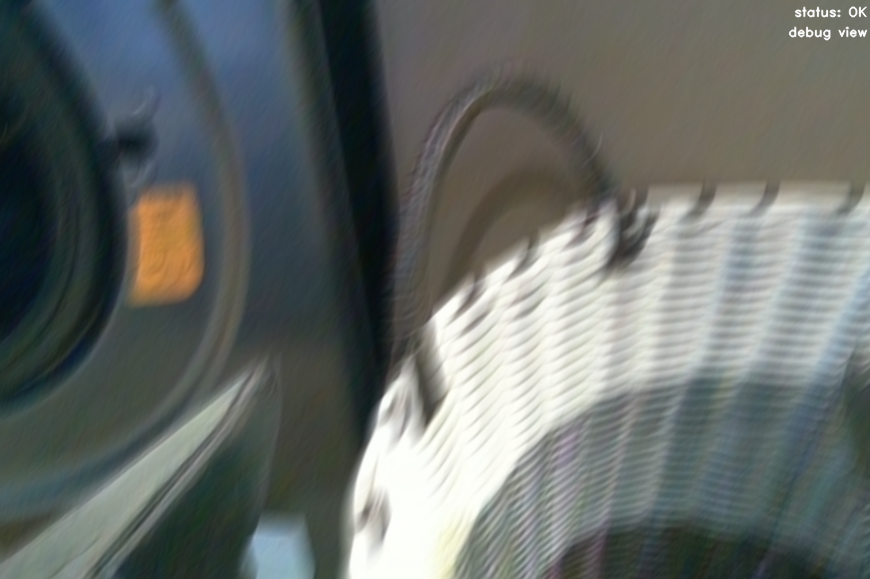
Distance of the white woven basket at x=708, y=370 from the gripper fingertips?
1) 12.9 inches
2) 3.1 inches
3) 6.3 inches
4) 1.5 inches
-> 1
